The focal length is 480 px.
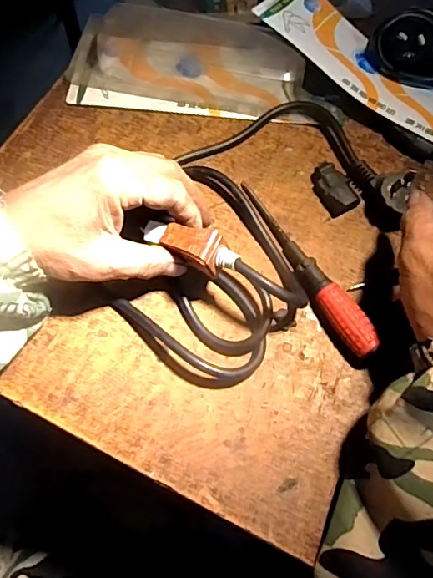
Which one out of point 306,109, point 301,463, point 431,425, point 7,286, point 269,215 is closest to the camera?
point 431,425

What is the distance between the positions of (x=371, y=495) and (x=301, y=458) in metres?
0.048

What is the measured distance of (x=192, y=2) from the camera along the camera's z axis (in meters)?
0.460

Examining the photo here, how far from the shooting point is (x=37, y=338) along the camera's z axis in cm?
34.5

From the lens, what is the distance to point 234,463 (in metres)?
0.319

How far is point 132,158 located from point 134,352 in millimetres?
134

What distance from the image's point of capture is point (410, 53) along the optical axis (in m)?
0.411

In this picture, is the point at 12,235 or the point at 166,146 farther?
the point at 166,146

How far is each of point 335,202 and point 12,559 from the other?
21.21 inches

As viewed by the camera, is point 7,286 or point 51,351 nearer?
point 7,286

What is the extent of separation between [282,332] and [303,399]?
49mm

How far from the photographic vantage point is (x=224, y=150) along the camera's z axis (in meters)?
0.411

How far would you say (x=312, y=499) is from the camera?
1.022 ft

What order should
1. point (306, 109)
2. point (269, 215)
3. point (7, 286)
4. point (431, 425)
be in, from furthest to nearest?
point (306, 109) → point (269, 215) → point (7, 286) → point (431, 425)

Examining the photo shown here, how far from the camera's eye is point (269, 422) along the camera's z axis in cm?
32.9

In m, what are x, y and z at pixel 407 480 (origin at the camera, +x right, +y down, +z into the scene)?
(0.101, 0.101, 0.260)

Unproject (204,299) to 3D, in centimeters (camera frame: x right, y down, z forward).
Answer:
(-0.9, 0.8, 36.0)

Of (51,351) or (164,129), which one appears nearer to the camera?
(51,351)

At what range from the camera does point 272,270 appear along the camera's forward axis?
37.1 cm

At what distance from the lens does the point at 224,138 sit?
41.6 cm

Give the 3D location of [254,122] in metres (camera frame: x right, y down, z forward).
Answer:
(0.034, -0.147, 0.419)

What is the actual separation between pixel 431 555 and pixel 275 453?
102mm

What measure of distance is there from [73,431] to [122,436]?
3.2 centimetres
